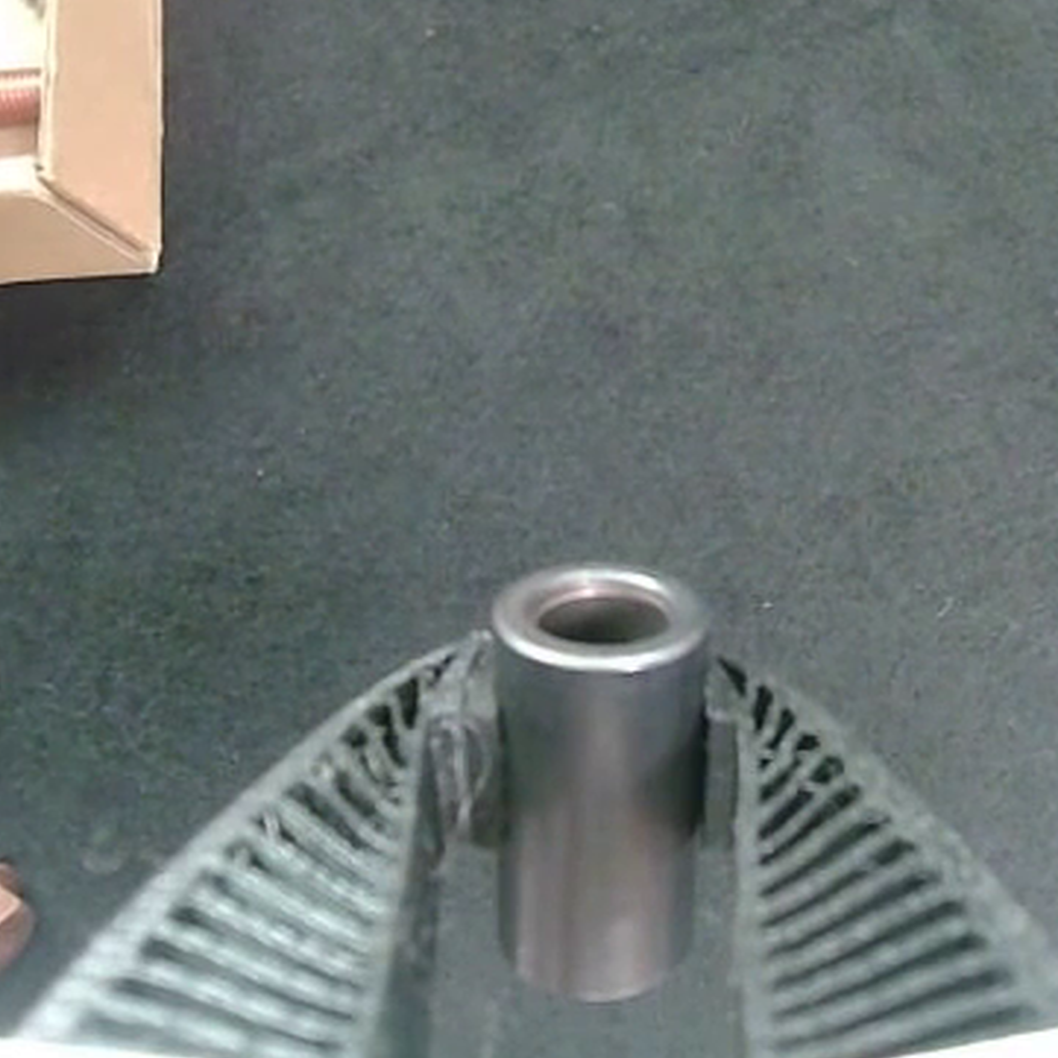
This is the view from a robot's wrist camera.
For my lab report, what is the width of the dark metal sleeve? A rough figure will do.
2 centimetres
how long is the thing, the dark metal sleeve
A rough figure will do.
4 centimetres
Looking at this photo, what's the depth of the dark metal sleeve? A rough figure will do.
12 centimetres
